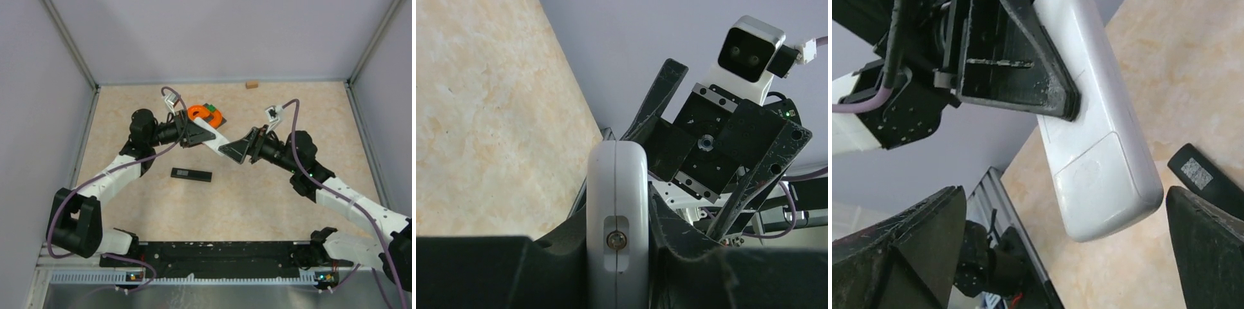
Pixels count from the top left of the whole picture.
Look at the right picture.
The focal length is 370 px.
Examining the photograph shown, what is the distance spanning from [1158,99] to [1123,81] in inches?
15.10

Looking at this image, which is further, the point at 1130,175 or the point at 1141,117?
the point at 1141,117

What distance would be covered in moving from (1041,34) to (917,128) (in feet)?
0.599

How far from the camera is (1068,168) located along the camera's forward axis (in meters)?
0.170

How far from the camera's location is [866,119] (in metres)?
0.318

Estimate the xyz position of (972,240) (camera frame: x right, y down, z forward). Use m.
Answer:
(-0.088, 0.115, 0.506)

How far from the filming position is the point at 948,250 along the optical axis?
0.131 meters

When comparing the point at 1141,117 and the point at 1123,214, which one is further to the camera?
the point at 1141,117

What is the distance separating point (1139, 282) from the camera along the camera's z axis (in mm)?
415

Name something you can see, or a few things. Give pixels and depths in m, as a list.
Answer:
- white remote (1095,133): 0.156 m
- tabletop (1239,65): 0.425 m

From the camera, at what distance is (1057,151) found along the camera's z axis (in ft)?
0.582

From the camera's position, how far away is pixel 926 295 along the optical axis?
0.114m

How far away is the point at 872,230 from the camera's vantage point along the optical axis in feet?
0.331

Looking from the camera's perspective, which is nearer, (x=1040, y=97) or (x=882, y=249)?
(x=882, y=249)

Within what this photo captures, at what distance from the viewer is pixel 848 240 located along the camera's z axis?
0.315 feet

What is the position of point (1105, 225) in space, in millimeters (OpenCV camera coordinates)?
(29, 30, 153)

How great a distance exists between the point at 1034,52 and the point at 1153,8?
520 millimetres

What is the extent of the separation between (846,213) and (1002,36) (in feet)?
1.144
